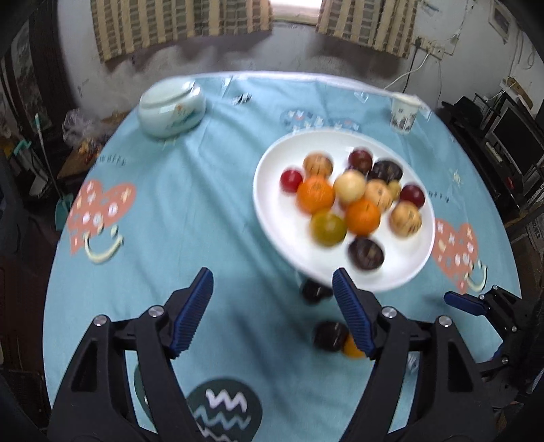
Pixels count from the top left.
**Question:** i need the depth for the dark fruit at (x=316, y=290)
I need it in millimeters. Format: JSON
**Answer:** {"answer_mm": 196}

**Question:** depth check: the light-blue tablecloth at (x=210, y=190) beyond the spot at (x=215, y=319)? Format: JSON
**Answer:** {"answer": true}

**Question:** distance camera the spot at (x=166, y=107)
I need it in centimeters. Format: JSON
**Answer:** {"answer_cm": 28.4}

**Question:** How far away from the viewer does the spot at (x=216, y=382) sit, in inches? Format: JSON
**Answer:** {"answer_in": 6.0}

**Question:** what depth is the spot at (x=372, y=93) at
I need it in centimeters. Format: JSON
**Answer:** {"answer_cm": 46.9}

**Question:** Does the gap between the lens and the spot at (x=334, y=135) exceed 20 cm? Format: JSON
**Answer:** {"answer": true}

